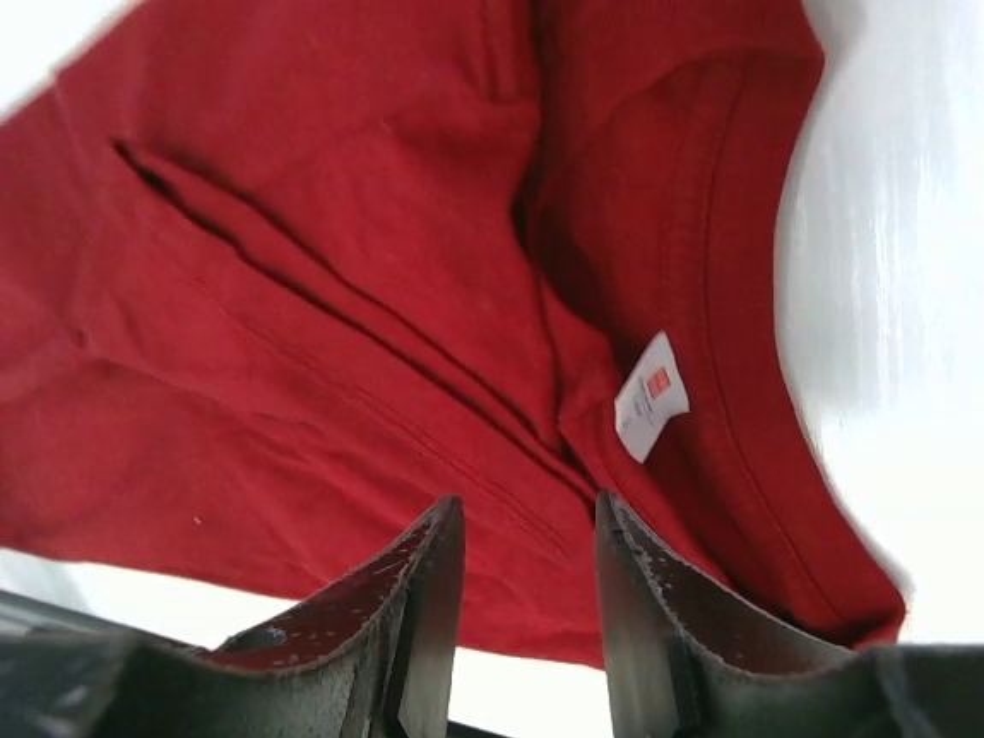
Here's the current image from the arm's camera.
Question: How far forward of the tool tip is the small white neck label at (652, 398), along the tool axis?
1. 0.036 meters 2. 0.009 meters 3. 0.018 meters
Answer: 1

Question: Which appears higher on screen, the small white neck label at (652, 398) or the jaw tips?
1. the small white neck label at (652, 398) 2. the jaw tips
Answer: 1

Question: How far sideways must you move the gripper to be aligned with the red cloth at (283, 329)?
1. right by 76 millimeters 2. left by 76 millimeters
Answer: 2

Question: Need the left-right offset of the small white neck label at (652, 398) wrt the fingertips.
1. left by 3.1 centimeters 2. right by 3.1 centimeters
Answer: 2

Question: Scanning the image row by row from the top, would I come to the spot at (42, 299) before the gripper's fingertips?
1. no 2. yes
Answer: 2

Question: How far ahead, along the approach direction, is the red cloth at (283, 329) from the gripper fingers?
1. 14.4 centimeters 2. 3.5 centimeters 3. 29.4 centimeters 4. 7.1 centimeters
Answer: 4

